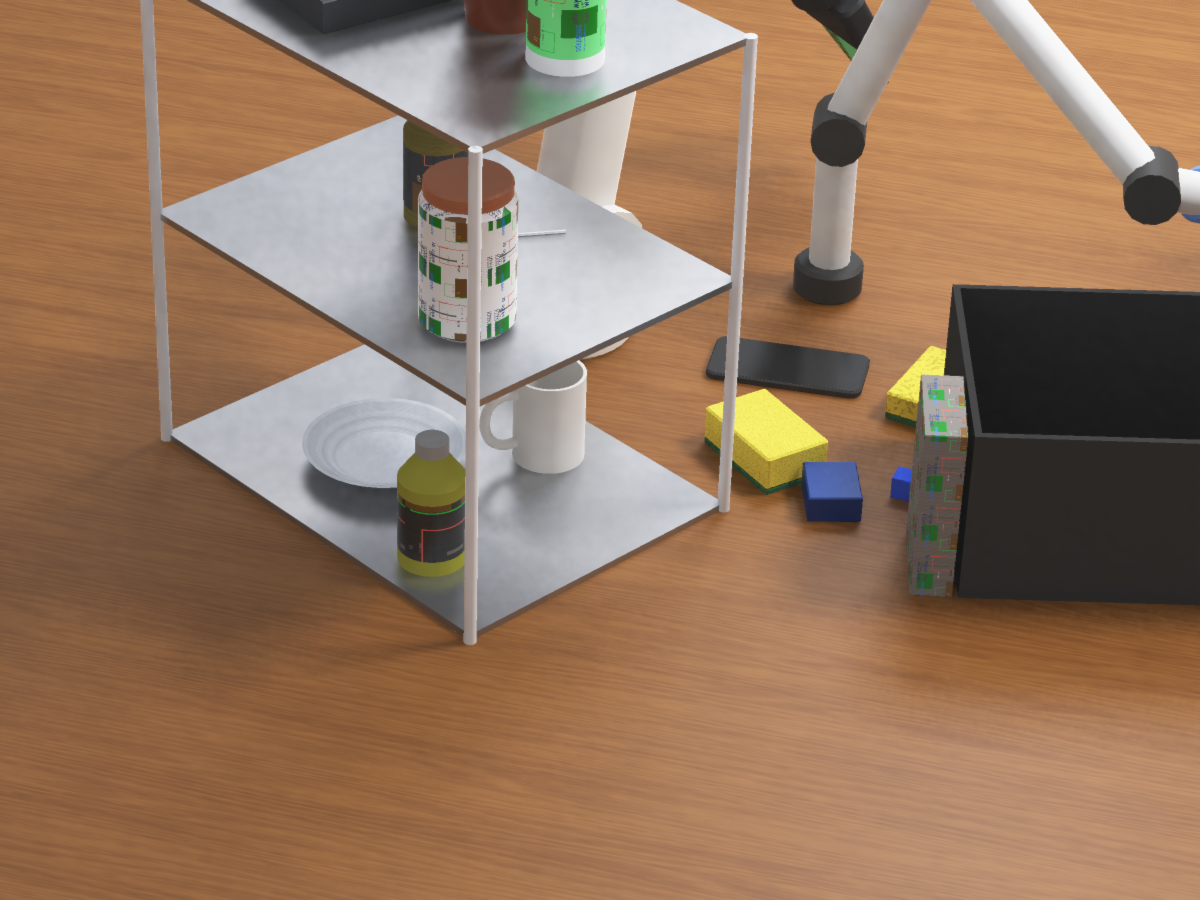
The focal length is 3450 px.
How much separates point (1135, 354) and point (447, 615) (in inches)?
27.80

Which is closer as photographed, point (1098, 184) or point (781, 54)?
point (1098, 184)

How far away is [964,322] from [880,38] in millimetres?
351

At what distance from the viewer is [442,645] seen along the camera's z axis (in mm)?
2974

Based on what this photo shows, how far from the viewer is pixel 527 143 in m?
3.75

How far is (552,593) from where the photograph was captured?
9.956 feet

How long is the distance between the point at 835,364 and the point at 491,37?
2.082 ft

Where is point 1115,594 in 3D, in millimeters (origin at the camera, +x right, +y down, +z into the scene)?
(456, 128, 3052)

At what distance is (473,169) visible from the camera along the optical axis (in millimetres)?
2722

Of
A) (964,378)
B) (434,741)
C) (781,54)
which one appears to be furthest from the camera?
(781,54)

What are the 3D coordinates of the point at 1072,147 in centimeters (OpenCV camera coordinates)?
(51.8, -33.1, 377.8)

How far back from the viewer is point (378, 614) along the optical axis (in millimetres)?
3009

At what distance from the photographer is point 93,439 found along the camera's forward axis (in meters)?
3.23

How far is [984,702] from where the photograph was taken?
2.93 metres

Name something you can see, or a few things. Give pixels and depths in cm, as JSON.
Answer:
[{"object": "phone", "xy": [793, 368], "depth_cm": 335.8}, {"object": "box", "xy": [936, 485], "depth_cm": 299.2}]

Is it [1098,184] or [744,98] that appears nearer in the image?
[744,98]

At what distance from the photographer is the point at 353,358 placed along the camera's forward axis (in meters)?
3.35

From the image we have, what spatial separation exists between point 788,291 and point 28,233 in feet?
2.57
